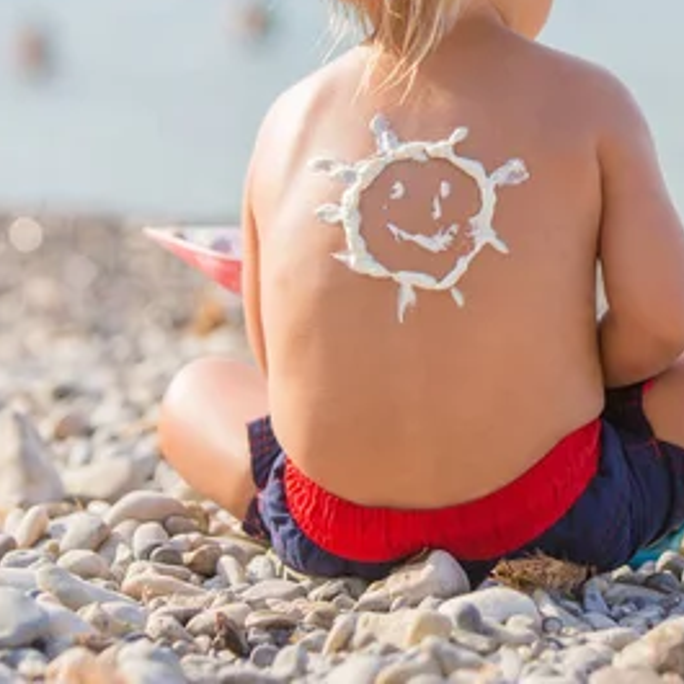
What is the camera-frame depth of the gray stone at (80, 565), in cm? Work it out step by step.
Edge pixels: (60, 555), (111, 577)
Actual size across the line of sight ≈ 6.4 cm
Size in pixels = √((111 − 60)² + (577 − 555)²) = 56 px
Focal length ≈ 1910 px
Depth = focal length × actual size / size in pixels = 1910 × 6.4 / 56 = 218.3 cm
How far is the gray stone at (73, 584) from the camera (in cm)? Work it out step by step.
Edge pixels: (43, 566), (117, 601)
Actual size across the line of sight ≈ 8.7 cm
Size in pixels = √((117 − 43)² + (601 − 566)²) = 82 px
Depth = focal length × actual size / size in pixels = 1910 × 8.7 / 82 = 202.6 cm
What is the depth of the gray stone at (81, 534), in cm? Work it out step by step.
Edge pixels: (62, 531), (109, 531)
Actual size across the line of sight ≈ 5.8 cm
Size in pixels = 109 − 62 = 47 px
Depth = focal length × actual size / size in pixels = 1910 × 5.8 / 47 = 235.7 cm
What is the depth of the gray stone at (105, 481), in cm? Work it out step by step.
Edge pixels: (65, 490), (148, 468)
Actual size across the line of sight ≈ 12.1 cm
Size in pixels = √((148 − 65)² + (490 − 468)²) = 86 px
Depth = focal length × actual size / size in pixels = 1910 × 12.1 / 86 = 268.7 cm
